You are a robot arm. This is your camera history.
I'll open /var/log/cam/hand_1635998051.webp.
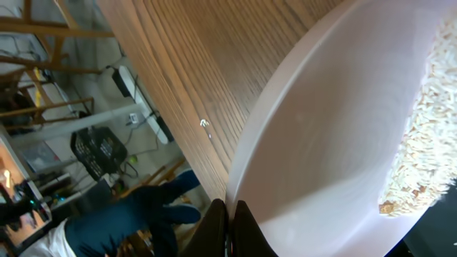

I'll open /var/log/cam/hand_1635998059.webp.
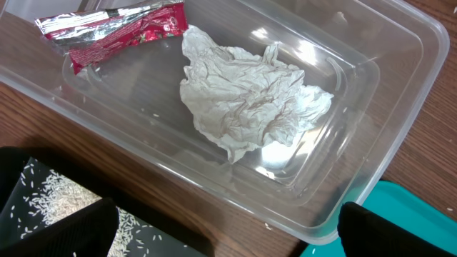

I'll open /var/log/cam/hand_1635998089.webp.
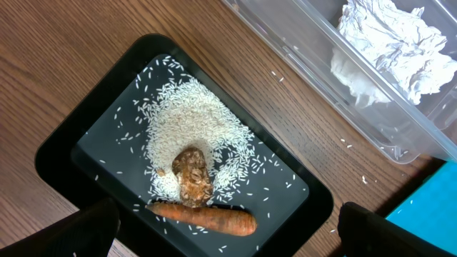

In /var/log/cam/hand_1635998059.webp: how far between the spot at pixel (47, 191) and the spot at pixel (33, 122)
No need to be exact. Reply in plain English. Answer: They're about 3 inches apart.
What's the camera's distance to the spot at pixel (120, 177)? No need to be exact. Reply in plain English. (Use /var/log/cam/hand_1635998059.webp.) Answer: 11 inches.
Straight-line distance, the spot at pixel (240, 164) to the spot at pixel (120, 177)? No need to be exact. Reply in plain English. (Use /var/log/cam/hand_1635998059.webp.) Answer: It's about 6 inches.
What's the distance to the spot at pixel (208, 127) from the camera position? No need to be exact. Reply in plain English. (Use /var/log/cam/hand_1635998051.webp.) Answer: Roughly 13 inches.
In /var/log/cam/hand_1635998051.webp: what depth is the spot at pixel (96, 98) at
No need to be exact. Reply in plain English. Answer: About 82 inches.
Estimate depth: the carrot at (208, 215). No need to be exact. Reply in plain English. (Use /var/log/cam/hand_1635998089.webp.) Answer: 10 inches.
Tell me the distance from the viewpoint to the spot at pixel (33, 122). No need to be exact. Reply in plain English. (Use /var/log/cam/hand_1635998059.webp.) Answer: It's about 11 inches away.
